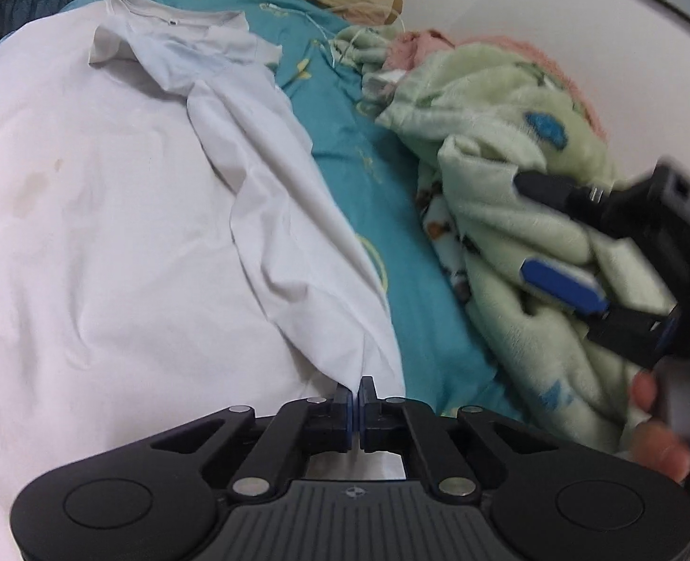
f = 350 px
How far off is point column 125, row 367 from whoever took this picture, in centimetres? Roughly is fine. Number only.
14
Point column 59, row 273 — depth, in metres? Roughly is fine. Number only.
0.14
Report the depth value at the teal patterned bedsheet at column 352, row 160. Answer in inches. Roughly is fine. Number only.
16
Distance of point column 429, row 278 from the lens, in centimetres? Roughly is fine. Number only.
39
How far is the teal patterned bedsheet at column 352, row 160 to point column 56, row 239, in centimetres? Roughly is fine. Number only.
34
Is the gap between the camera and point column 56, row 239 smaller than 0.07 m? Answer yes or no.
No.
